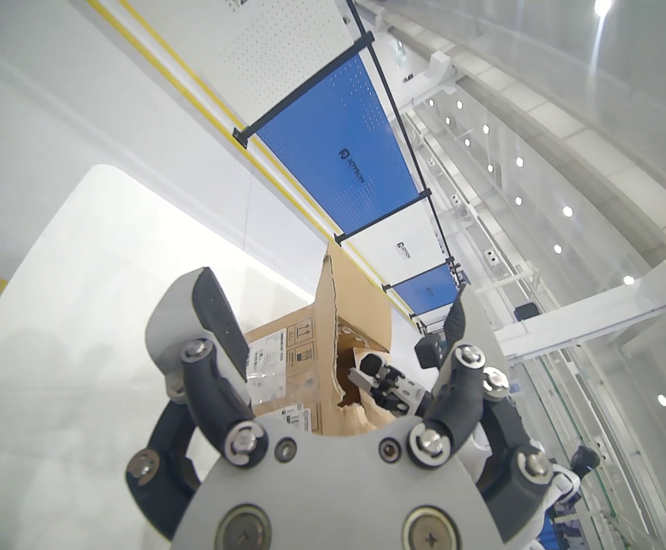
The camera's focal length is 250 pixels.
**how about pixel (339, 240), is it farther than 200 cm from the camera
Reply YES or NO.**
YES

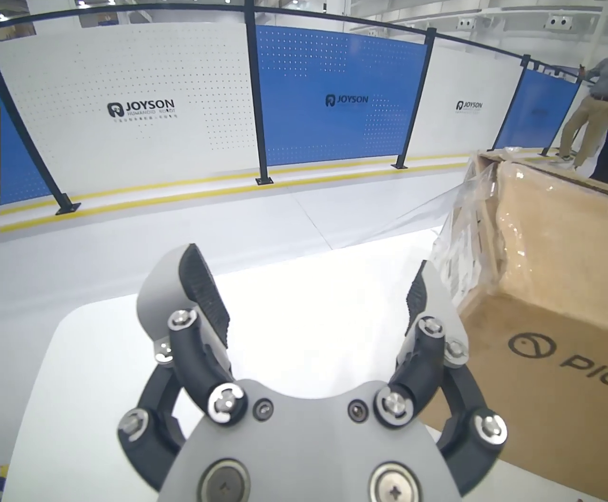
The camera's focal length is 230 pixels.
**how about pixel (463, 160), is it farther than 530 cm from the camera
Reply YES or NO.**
NO

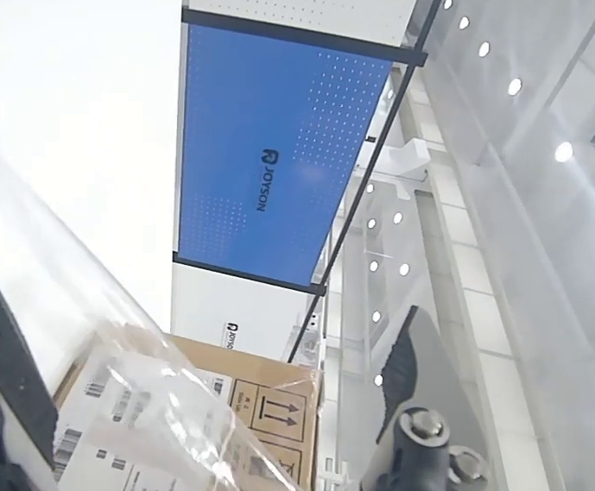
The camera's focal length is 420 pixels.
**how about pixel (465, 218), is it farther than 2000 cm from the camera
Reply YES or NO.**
NO

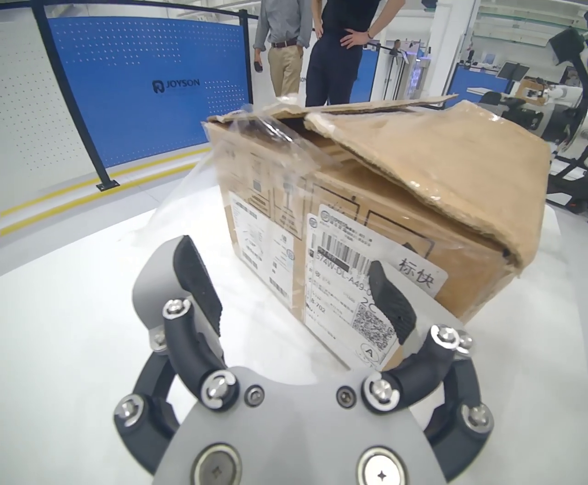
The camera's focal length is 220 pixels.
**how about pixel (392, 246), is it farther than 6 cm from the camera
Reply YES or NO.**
YES

